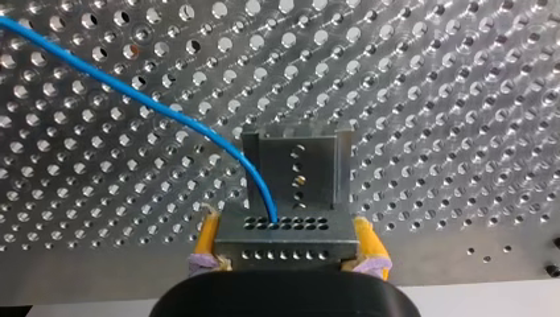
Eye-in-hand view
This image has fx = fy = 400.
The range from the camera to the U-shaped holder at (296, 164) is 0.140 m.
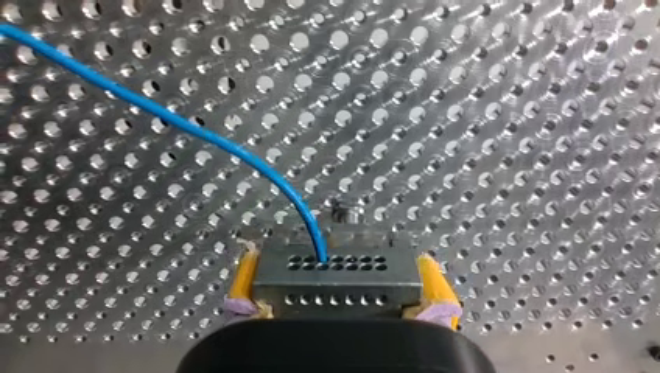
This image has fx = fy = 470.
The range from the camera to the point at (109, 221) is 0.285 m.
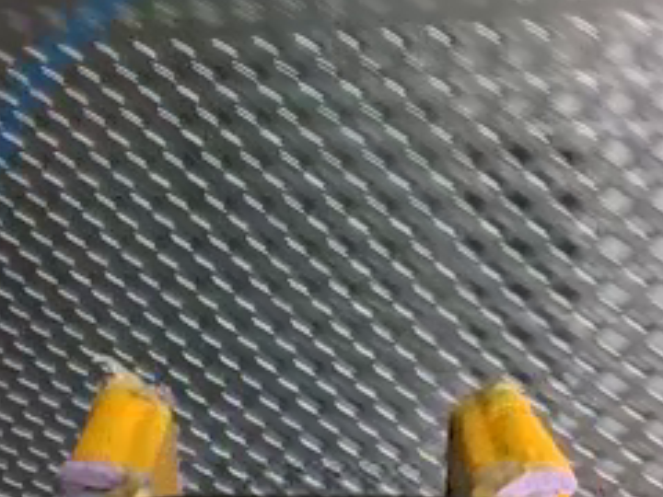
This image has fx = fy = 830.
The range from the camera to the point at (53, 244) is 0.432 m.
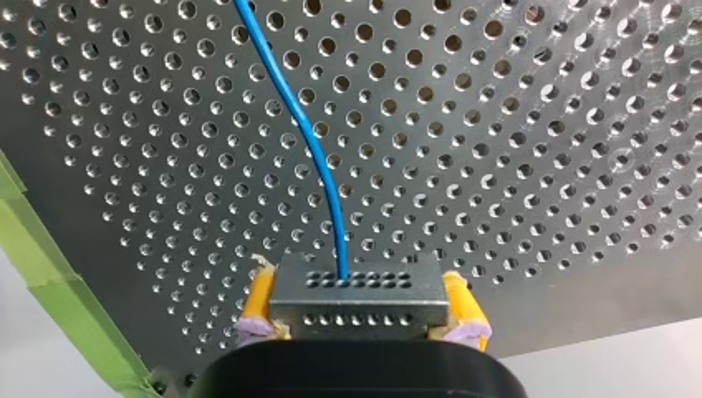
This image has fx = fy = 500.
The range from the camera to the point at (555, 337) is 0.339 m.
